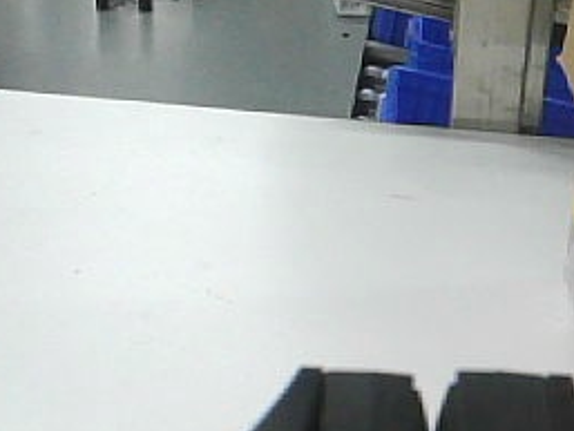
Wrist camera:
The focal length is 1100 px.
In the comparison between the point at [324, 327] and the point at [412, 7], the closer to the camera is the point at [324, 327].
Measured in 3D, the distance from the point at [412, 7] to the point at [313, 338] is 0.346 m.
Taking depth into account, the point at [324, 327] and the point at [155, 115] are 0.292 m apart.
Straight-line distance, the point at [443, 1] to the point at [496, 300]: 0.298 m.
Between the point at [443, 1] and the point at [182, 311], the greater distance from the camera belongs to the point at [443, 1].
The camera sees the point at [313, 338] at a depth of 0.471 m.
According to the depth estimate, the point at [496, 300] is 0.504 m from the camera.
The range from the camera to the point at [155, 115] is 0.728 m.
